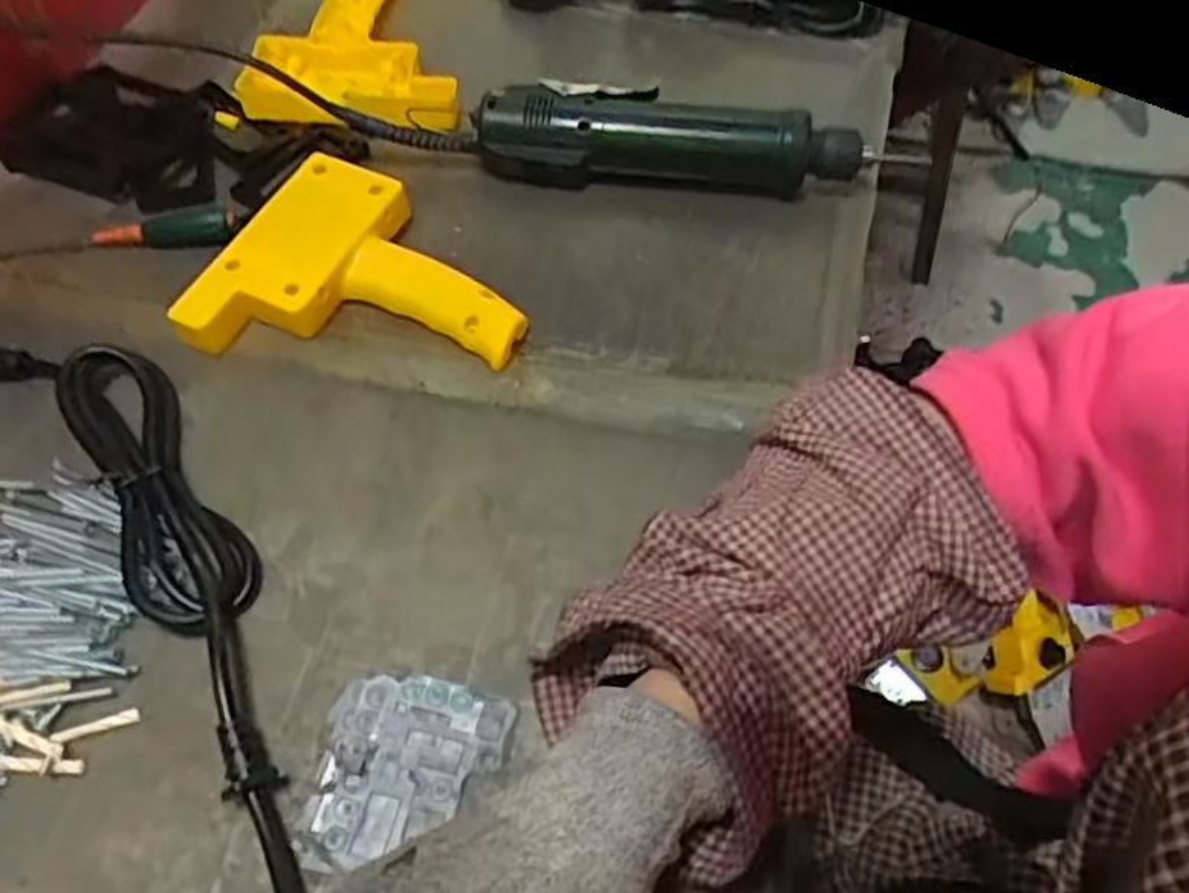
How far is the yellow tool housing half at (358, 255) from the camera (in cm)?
45.1
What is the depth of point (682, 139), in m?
0.467
